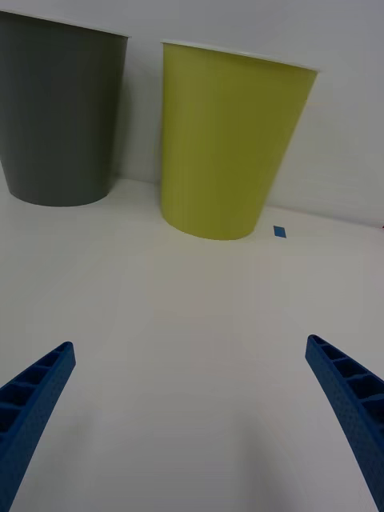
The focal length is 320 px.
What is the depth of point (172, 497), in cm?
18.5
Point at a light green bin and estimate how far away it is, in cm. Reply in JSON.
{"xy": [227, 140], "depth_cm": 37.5}
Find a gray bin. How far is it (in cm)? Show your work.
Pixel: (60, 113)
Endpoints: (44, 205), (64, 24)
Size in pixels = sqrt((64 - 44)**2 + (205 - 24)**2) = 182 px
Actual size ~ 22.9 cm
Distance = focal length * actual size / size in pixels = 320 * 22.9 / 182 = 40.3 cm
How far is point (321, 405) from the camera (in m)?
0.254
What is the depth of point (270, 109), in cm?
35.7
